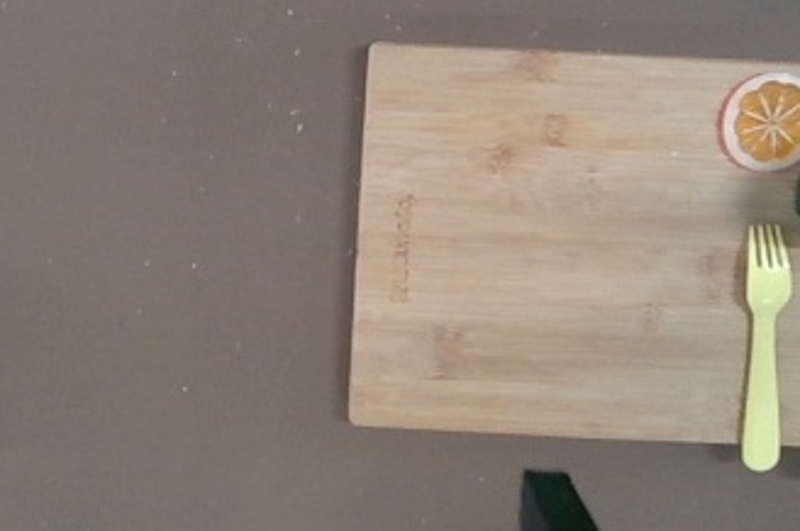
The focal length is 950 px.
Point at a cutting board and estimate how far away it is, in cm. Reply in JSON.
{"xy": [559, 208], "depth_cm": 55.6}
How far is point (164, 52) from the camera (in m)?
0.56
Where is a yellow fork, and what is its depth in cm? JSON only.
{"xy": [764, 237], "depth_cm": 55.2}
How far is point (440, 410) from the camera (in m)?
0.58
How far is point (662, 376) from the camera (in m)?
0.58
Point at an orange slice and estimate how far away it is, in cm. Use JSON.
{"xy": [771, 120], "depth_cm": 53.7}
